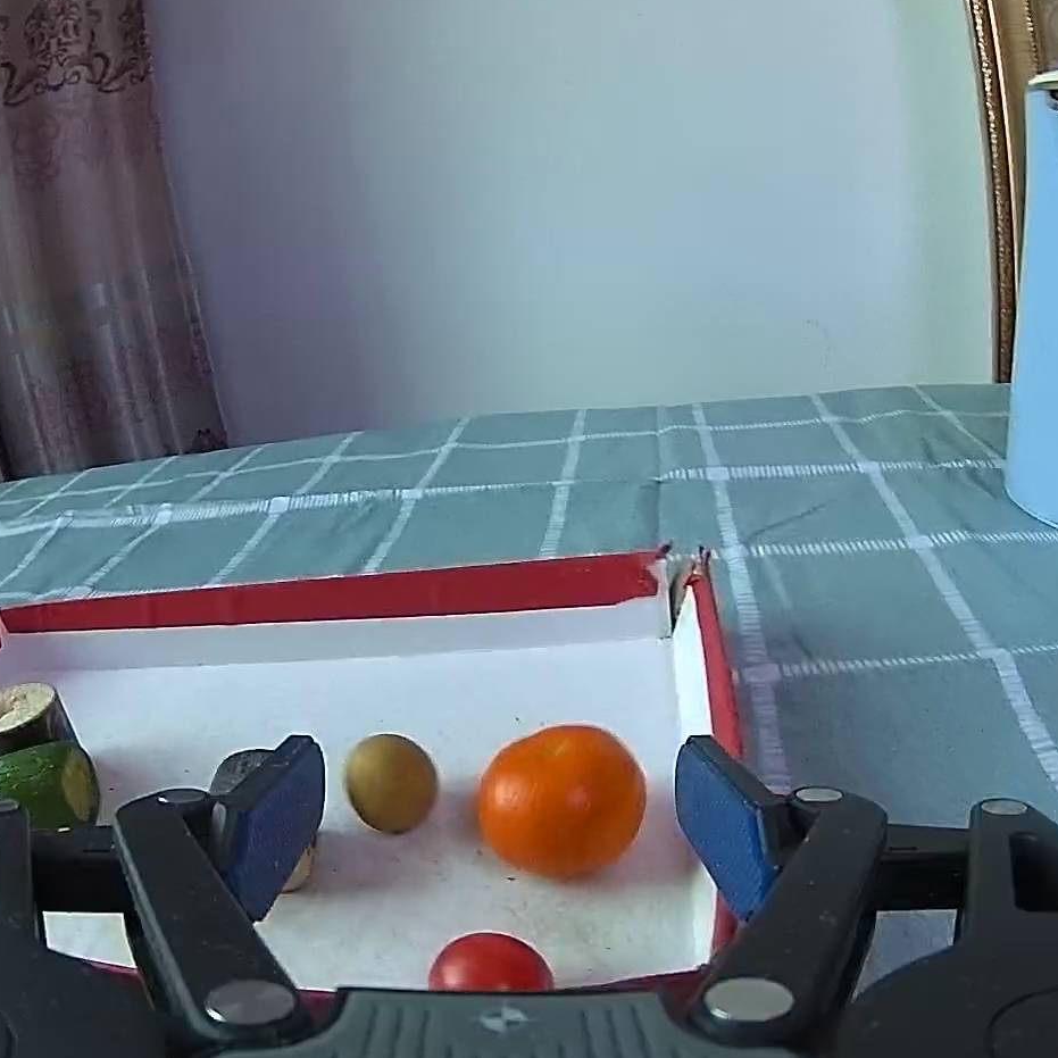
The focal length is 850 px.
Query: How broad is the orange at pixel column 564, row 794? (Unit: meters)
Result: approx. 0.044 meters
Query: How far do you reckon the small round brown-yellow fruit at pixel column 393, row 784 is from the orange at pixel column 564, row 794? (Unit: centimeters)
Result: approx. 5.6 centimeters
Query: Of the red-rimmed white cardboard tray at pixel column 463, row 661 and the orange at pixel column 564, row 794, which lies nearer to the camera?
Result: the orange
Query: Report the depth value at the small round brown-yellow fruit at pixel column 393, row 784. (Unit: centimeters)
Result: approx. 23.9 centimeters
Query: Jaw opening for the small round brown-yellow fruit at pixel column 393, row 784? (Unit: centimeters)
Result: approx. 2.7 centimeters
